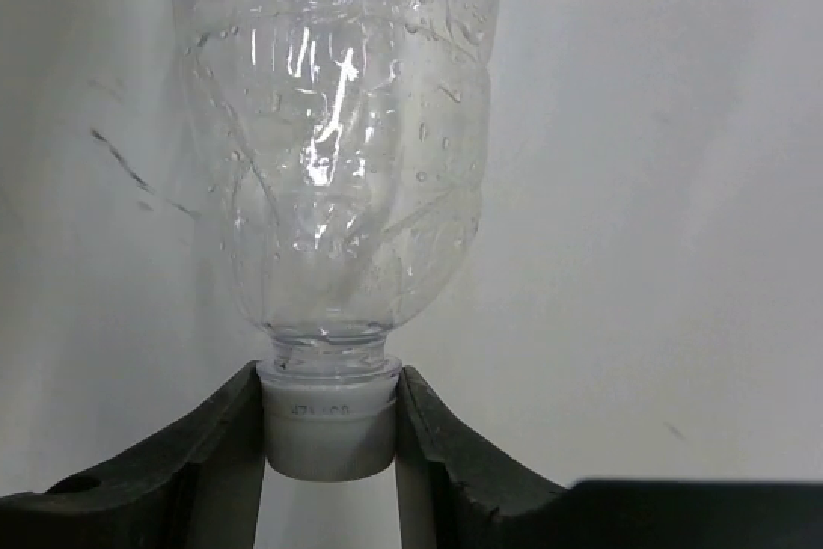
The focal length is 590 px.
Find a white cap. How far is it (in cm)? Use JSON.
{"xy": [329, 426], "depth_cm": 12.0}
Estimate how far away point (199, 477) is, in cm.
8.1
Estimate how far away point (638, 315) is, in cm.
19.9
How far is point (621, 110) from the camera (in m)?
0.190
